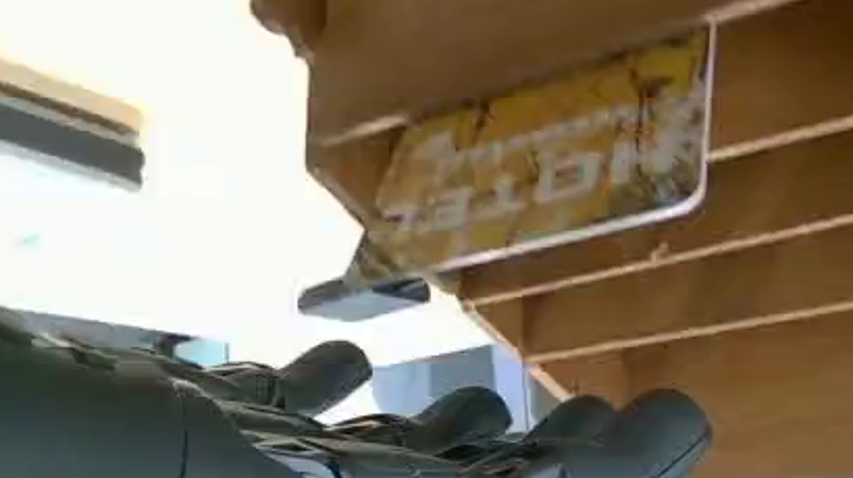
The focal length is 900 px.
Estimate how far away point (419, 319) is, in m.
0.64
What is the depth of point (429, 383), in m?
1.61
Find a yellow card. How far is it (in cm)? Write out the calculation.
Location: (554, 158)
Endpoints: (366, 228), (710, 114)
Apparent span = √((710 − 366)² + (228 − 114)²) = 362 px
Physical span ≈ 5.3 cm
Distance from the camera = focal length × physical span ÷ apparent span = 900 × 5.3 ÷ 362 = 13.2 cm
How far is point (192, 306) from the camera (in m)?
0.58
